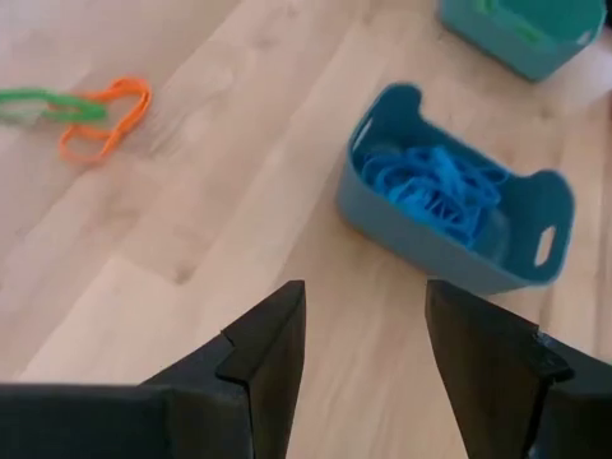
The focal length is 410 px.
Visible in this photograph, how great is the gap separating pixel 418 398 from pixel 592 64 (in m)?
0.445

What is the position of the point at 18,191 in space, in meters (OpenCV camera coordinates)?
(-0.173, -0.023, 0.257)

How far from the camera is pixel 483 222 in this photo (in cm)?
30.7

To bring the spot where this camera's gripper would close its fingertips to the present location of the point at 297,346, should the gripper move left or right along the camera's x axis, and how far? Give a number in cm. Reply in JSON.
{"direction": "left", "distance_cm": 1.8}

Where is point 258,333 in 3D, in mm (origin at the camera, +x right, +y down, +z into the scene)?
(-8, 19, 75)

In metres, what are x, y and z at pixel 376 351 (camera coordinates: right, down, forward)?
(0.046, 0.078, 0.261)

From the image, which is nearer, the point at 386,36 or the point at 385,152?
the point at 385,152

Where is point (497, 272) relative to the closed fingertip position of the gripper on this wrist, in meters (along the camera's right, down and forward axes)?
(0.097, 0.005, 0.129)

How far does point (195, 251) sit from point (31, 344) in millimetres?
98

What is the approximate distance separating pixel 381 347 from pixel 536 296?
0.447 feet

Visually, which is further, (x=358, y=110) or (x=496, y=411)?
(x=358, y=110)

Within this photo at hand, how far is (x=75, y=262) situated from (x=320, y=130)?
194mm

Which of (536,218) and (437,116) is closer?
(536,218)

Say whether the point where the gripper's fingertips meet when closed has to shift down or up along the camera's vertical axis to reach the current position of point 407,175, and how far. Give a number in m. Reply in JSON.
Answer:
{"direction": "up", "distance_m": 0.061}

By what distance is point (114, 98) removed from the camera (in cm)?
29.9

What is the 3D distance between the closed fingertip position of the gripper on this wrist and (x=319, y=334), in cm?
15.7

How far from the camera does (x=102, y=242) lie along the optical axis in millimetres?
255

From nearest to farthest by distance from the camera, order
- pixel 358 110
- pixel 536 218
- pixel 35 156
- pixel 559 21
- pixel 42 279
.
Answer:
pixel 42 279
pixel 35 156
pixel 536 218
pixel 358 110
pixel 559 21

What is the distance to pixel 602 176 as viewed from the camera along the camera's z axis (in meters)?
0.380

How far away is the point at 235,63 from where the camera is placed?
33.9cm

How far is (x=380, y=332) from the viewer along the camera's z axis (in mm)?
267

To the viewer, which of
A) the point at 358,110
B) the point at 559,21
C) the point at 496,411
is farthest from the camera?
the point at 559,21

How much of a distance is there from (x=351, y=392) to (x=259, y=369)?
0.664 ft

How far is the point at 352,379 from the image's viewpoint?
0.823 feet

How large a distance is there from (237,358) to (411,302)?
0.233m

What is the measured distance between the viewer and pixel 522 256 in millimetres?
290

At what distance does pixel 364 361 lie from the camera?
0.842 ft
